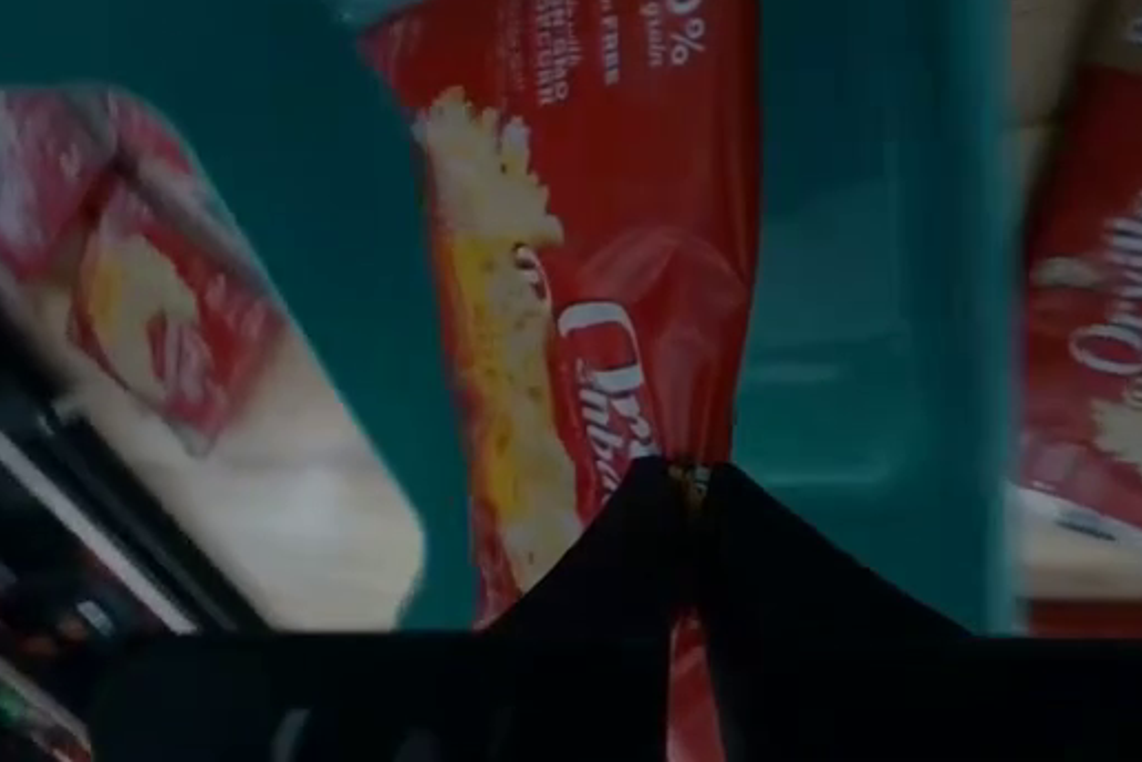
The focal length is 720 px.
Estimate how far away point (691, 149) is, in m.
0.10
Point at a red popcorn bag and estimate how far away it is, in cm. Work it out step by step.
Pixel: (175, 320)
Edges: (83, 257), (250, 385)
Size in the image = sqrt((250 - 83)^2 + (385 - 257)^2) = 210 px
Physical size: about 10.0 cm
Depth = focal length * physical size / size in the image = 720 * 10.0 / 210 = 34.3 cm
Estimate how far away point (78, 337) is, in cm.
38.7
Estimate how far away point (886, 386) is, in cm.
23.2
